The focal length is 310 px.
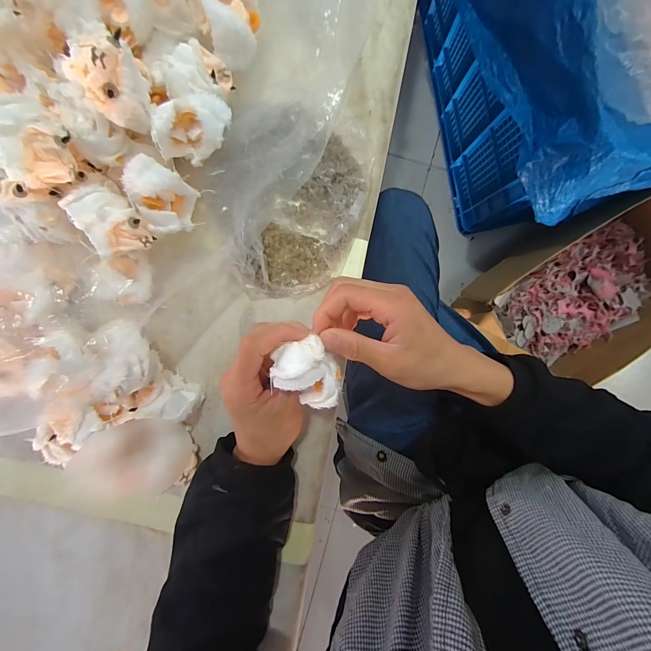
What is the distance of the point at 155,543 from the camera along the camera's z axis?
0.337 metres

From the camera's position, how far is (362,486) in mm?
438

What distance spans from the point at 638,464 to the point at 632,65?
53.2cm

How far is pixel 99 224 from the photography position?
0.249 meters

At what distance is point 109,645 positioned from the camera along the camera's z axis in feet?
1.121

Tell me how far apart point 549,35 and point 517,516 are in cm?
71.8

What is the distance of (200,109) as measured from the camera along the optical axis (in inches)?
9.72

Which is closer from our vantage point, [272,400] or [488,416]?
[272,400]

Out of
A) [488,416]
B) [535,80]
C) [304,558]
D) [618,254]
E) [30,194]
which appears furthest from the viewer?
[618,254]

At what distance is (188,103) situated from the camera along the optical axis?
24.8cm

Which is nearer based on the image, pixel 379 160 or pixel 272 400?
pixel 272 400

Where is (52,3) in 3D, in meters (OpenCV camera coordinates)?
(-0.210, -0.247, 0.238)

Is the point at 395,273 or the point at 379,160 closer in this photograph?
the point at 379,160

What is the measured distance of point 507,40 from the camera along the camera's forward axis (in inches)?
23.55

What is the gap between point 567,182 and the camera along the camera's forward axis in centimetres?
56.6

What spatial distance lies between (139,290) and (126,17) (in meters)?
0.219

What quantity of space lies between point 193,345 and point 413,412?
0.284 meters

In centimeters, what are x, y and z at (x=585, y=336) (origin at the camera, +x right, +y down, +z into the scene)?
(72.1, 3.0, 85.7)

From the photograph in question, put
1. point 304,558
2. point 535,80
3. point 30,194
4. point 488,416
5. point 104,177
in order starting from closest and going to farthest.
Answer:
point 30,194
point 104,177
point 304,558
point 488,416
point 535,80

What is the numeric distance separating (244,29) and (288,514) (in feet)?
1.413

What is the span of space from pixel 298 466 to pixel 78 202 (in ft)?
1.018

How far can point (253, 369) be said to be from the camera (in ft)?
0.743

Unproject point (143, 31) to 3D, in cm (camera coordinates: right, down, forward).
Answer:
(-15.3, -24.6, 25.9)
